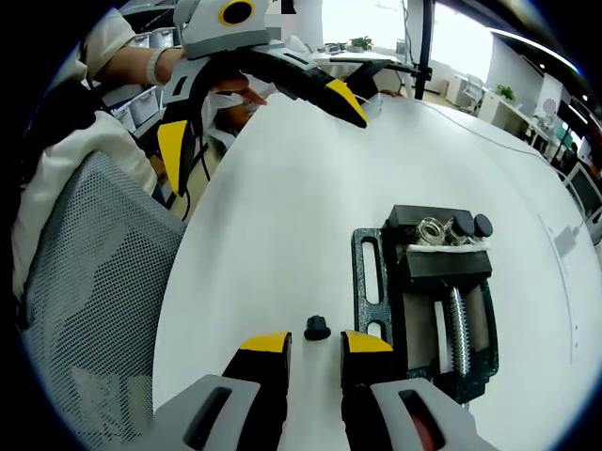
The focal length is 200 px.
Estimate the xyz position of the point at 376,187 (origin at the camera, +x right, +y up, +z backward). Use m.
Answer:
(0.076, 0.058, -0.217)

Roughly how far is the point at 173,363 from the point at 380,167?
0.32 metres

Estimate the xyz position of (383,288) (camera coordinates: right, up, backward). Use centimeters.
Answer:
(5.7, -4.1, -14.7)

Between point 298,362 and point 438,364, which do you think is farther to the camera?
point 298,362

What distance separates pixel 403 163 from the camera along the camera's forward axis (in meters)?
0.24

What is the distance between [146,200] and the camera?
0.17m

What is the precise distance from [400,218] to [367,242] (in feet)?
0.15

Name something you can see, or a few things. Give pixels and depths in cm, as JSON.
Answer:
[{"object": "rubber stopper", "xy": [318, 327], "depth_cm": 12.7}, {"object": "vise screw", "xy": [458, 323], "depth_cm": 9.7}]

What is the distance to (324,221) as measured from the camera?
194mm

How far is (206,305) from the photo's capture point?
152mm

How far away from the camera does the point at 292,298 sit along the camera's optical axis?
154mm

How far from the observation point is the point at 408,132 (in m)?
0.30

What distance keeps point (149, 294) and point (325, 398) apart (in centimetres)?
20.9

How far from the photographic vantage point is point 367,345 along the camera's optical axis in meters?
0.08

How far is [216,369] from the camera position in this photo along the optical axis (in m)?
0.12

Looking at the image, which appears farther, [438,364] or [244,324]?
[244,324]

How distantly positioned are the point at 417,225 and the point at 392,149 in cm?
18.5

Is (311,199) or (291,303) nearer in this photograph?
(291,303)
